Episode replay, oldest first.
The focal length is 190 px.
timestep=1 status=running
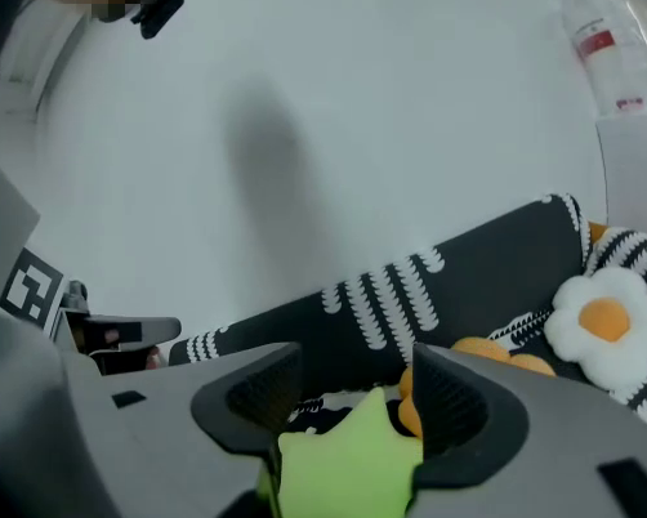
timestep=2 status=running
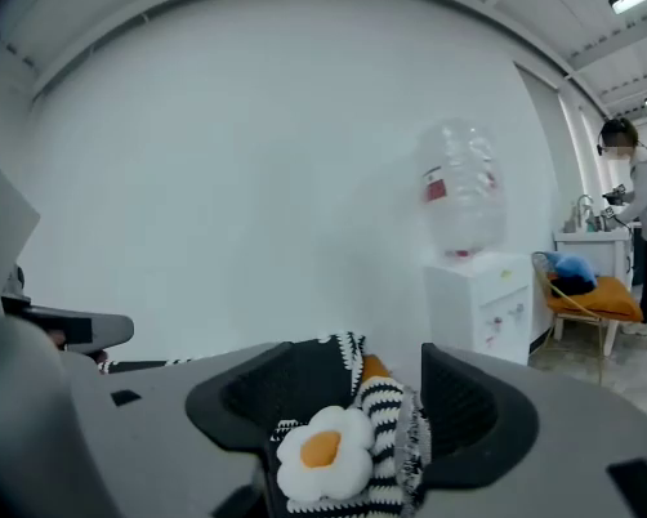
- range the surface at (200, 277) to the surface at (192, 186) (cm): 34.3
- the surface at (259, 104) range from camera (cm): 66.3
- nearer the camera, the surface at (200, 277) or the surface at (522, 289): surface at (522, 289)
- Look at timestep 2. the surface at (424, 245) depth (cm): 73.7
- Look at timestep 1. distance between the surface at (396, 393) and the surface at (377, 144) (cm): 61.5
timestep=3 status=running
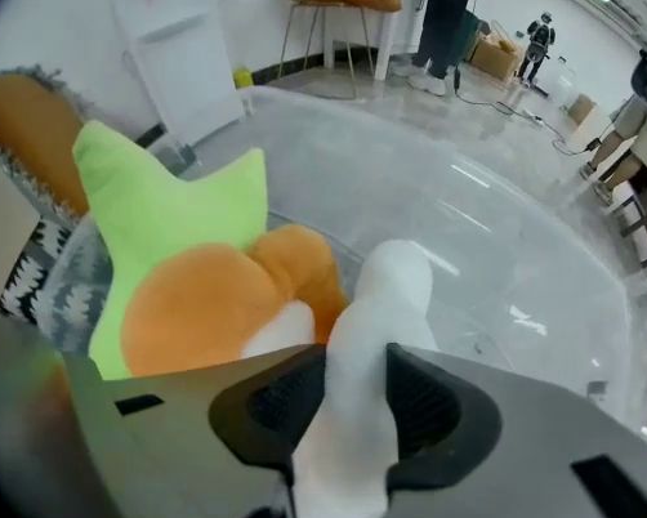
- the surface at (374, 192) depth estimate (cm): 53.5
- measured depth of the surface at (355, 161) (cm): 59.2
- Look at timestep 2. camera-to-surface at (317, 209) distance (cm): 70.6
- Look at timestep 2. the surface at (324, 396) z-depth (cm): 63.2
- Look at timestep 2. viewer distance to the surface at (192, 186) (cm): 67.4
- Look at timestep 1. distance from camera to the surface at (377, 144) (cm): 39.7
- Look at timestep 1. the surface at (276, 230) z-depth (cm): 50.6
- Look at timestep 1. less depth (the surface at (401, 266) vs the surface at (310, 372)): surface at (401, 266)
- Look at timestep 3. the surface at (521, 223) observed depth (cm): 46.8
